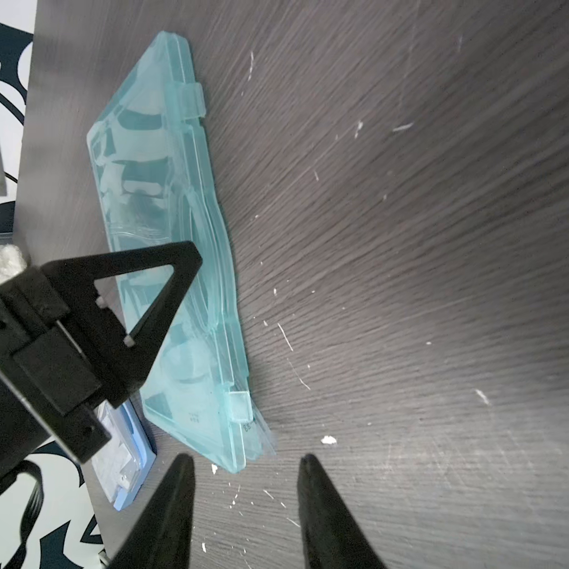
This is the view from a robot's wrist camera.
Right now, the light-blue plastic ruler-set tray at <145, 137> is 21.6 centimetres from the gripper tips.
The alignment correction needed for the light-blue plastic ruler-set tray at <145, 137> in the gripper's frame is 8.0 centimetres to the left and 7.5 centimetres up.
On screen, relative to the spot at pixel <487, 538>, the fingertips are higher.
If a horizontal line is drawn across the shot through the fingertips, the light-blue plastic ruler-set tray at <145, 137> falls above it.
